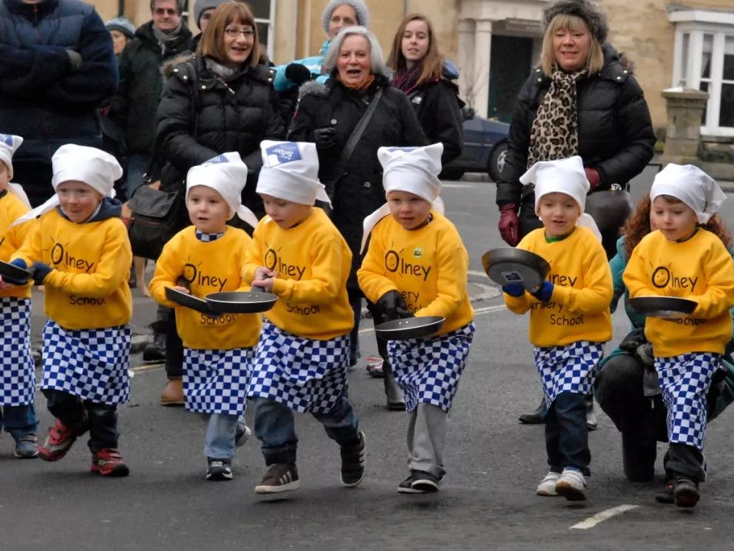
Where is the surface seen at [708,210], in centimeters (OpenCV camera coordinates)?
(142, -27, 1078)

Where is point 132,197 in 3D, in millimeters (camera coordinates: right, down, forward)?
(-1317, -436, 14627)

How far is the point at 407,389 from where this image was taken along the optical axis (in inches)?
432

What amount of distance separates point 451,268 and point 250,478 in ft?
4.78

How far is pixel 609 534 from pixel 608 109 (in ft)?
13.2

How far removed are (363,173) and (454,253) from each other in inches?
119

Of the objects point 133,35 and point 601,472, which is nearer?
point 601,472

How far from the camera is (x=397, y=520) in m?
10.2

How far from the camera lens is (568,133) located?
13309 millimetres

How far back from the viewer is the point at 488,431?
13.4 metres

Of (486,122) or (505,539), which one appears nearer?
(505,539)

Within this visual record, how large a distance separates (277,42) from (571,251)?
41041 mm

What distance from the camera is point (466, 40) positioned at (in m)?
56.3

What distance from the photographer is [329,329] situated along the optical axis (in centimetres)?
1088

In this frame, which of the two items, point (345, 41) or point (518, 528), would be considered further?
point (345, 41)

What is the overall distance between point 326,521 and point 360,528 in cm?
25

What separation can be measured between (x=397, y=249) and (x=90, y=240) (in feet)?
4.78

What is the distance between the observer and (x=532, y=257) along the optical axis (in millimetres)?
10344

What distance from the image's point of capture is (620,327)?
762 inches

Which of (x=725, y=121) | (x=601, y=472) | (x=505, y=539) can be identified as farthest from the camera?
(x=725, y=121)

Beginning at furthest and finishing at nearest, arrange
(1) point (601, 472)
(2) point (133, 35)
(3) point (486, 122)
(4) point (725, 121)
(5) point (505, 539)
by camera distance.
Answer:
1. (4) point (725, 121)
2. (3) point (486, 122)
3. (2) point (133, 35)
4. (1) point (601, 472)
5. (5) point (505, 539)

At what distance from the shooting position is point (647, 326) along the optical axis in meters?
10.8

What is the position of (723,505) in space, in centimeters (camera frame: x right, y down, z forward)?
(146, 94, 1067)
